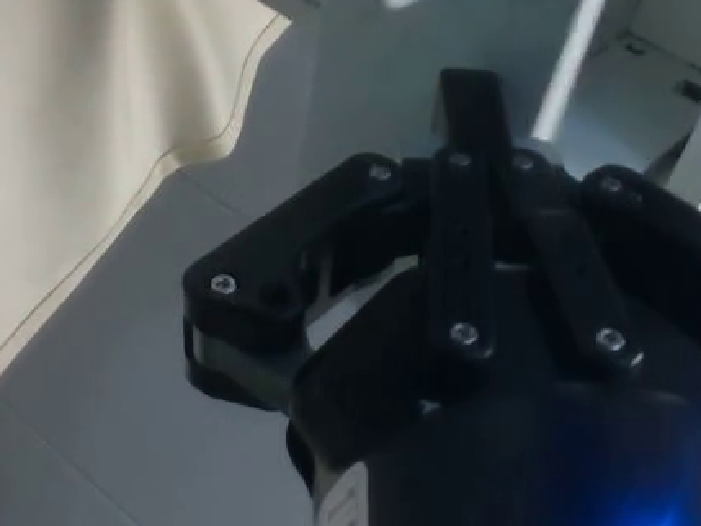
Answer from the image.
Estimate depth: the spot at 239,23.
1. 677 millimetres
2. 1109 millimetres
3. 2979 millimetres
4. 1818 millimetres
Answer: 1
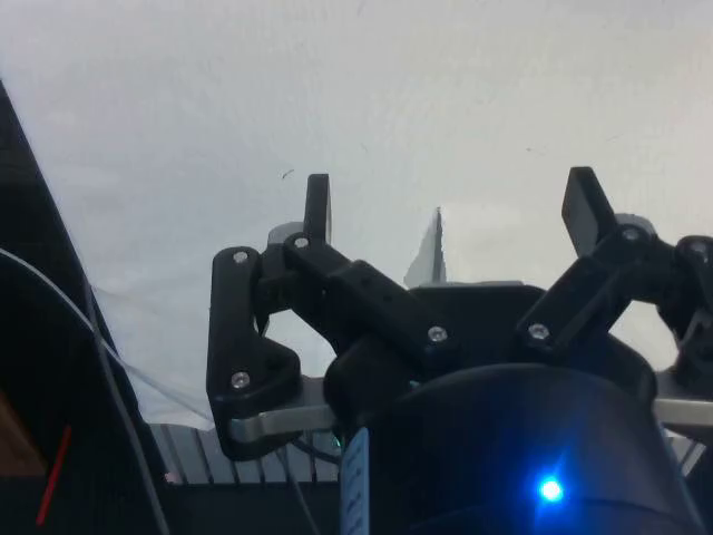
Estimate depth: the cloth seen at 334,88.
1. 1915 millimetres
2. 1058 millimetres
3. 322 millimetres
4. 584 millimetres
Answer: 4
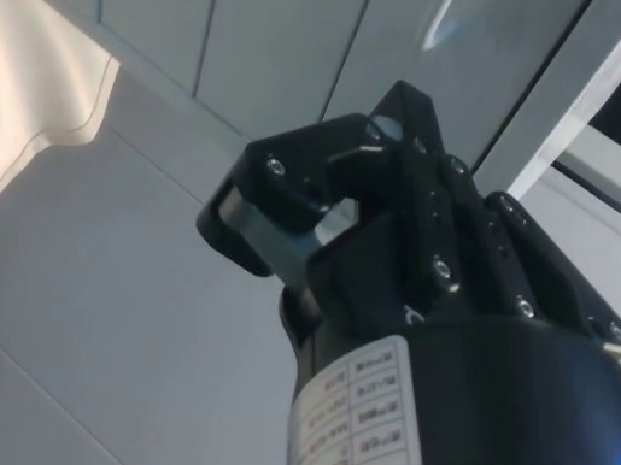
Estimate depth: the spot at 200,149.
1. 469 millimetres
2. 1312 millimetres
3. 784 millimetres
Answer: 2
